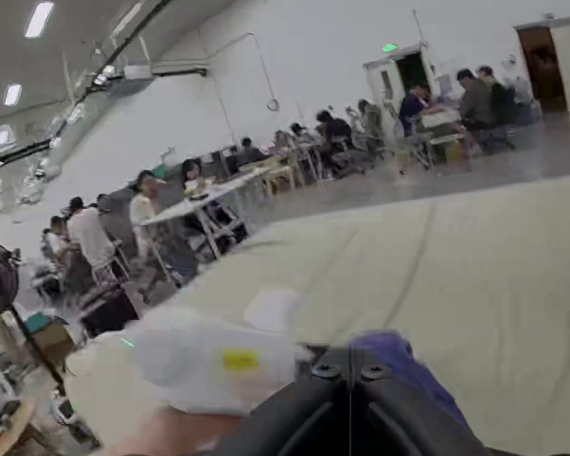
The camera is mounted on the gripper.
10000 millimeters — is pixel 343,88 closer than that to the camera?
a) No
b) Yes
b)
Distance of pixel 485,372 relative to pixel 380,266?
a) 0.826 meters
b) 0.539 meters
b)
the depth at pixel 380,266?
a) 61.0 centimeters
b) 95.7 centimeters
b)
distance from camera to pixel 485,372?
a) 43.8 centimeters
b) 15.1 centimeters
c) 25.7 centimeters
a)
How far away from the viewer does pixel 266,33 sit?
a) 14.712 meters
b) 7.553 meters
b)
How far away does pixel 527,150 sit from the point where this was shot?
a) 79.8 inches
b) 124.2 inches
b)
